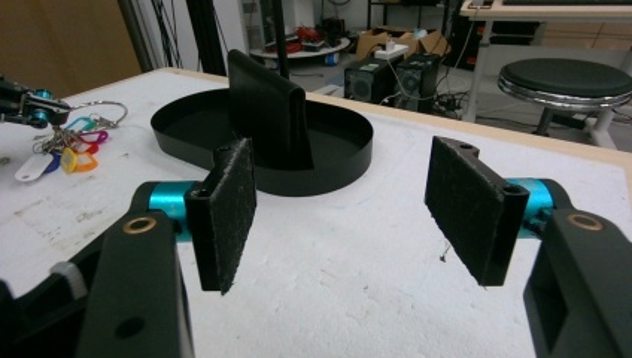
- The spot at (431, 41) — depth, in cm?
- 242.0 cm.
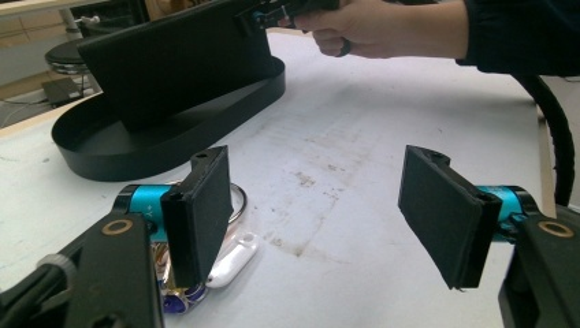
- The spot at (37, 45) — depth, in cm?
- 149.7 cm.
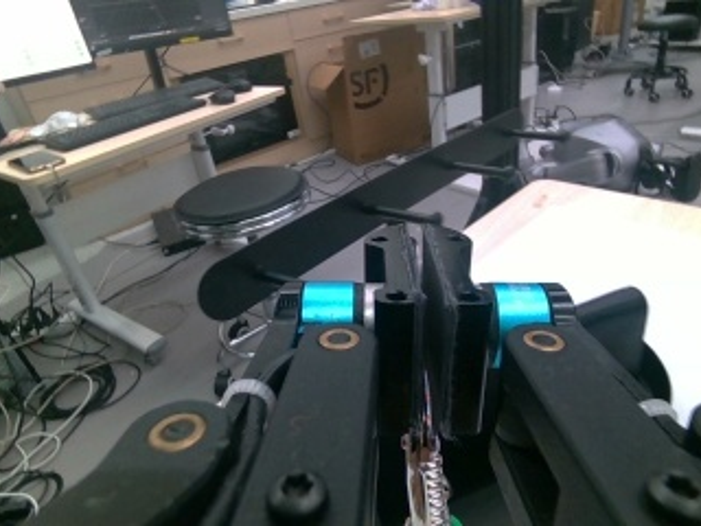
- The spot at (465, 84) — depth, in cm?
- 232.0 cm.
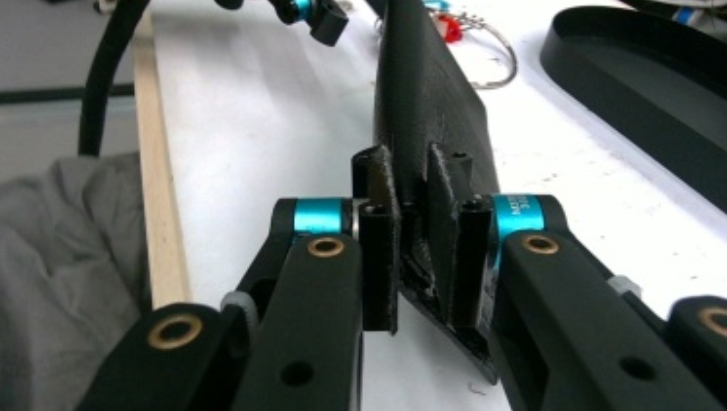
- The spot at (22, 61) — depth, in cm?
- 152.0 cm.
